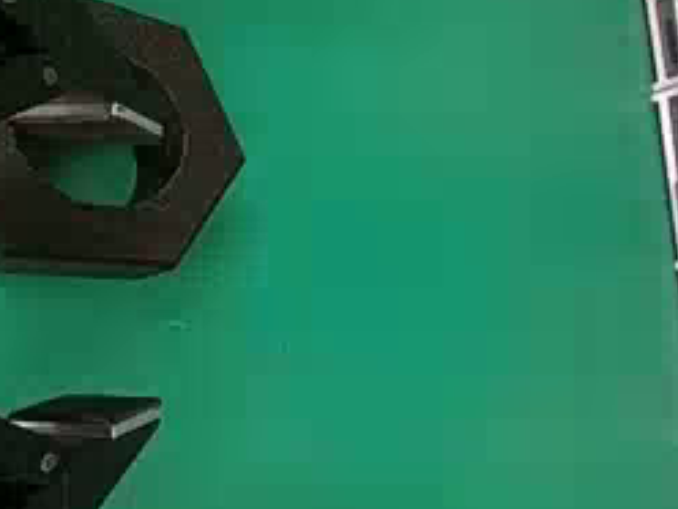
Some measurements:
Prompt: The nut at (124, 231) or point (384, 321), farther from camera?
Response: point (384, 321)

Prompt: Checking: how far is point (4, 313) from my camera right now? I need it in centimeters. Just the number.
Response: 21.7

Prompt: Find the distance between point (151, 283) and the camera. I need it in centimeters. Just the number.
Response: 24.5

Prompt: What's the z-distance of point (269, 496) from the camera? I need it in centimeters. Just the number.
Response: 26.1

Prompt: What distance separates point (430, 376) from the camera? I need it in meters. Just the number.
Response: 0.322

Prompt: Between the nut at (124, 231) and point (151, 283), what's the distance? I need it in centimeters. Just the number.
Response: 5.8

